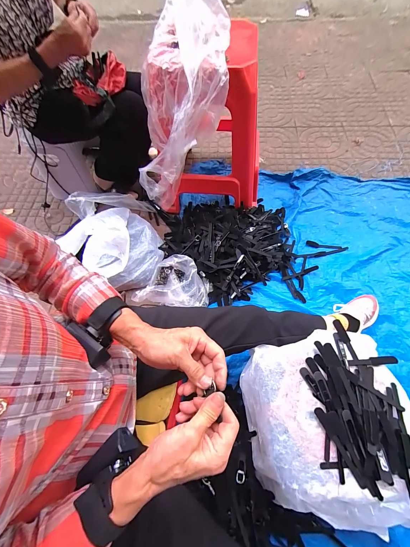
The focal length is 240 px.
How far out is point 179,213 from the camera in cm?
102.7

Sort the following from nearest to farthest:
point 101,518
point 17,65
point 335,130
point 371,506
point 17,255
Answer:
point 101,518, point 17,255, point 371,506, point 17,65, point 335,130

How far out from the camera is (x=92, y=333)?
335 mm

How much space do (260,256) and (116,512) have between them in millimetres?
771

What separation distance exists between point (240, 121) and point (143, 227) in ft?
1.643

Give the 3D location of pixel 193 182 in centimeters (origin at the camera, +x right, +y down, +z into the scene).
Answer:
(-3.8, -34.0, 90.3)

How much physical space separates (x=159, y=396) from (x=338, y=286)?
722 millimetres

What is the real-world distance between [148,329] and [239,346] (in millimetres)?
276

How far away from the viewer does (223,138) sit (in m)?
1.275

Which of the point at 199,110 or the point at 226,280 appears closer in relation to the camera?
the point at 199,110

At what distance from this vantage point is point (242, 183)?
3.135 feet

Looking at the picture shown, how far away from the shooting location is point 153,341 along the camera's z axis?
0.301m

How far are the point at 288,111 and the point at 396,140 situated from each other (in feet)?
2.026

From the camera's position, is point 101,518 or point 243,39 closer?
point 101,518

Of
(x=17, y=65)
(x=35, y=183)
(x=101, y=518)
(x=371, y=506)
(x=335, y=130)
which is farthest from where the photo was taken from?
(x=335, y=130)

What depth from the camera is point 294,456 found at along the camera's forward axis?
1.428 ft

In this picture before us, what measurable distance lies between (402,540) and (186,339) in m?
0.766

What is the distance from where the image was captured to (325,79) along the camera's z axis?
1.556 metres

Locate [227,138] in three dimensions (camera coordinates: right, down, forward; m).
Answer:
(0.125, -0.712, 1.274)

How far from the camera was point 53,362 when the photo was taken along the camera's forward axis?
236 millimetres

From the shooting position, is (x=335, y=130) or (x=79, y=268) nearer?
(x=79, y=268)

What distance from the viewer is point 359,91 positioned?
4.787 feet

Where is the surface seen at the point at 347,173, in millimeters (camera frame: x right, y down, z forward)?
(711, -490, 1153)
